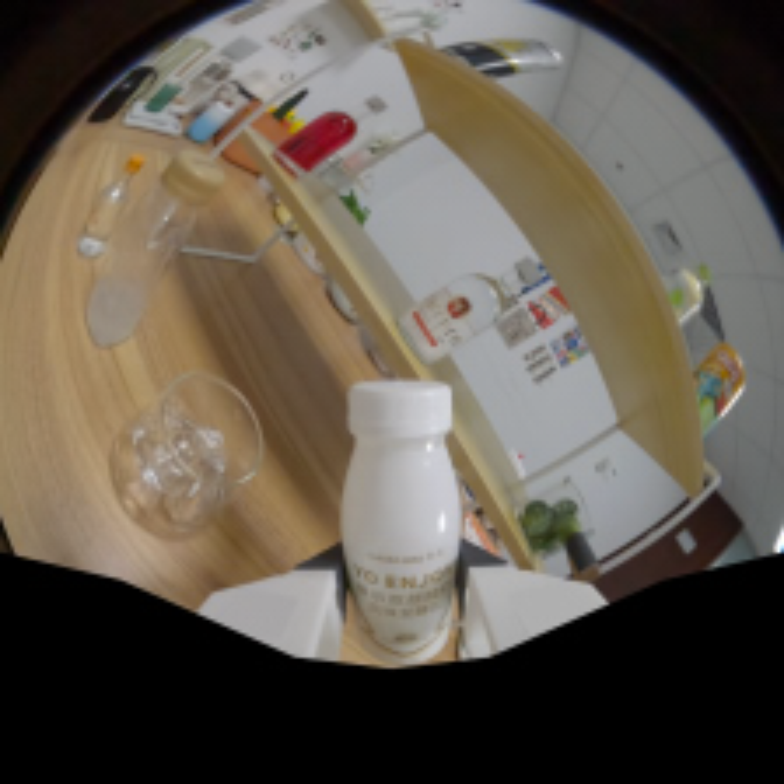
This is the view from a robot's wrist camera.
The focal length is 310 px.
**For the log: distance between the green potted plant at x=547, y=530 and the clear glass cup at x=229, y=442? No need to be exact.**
It comes to 23 centimetres.

